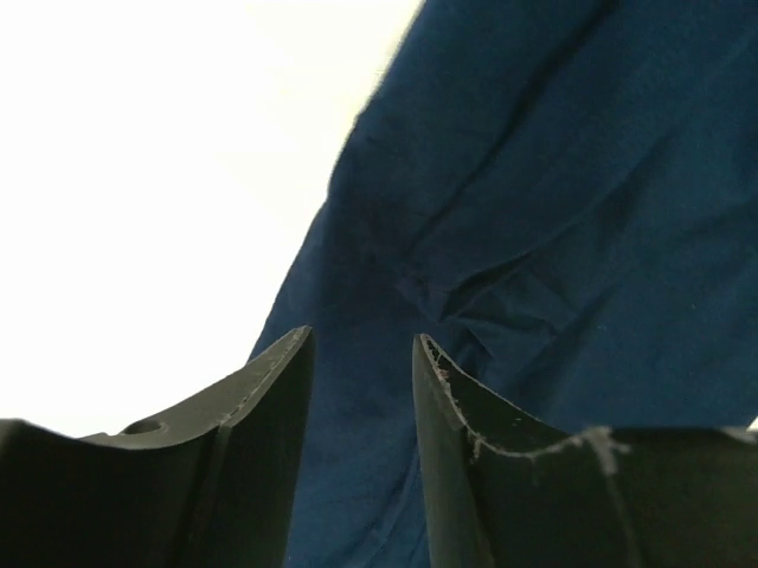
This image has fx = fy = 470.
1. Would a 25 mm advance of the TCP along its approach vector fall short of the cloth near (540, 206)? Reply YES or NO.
YES.
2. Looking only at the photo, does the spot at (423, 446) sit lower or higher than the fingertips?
In the photo, the spot at (423, 446) appears lower than the fingertips.
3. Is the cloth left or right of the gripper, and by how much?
Measured left/right from the fingertips, the cloth sits 64 mm right.
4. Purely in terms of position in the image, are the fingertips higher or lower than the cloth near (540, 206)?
In the image, the fingertips appear lower than the cloth near (540, 206).
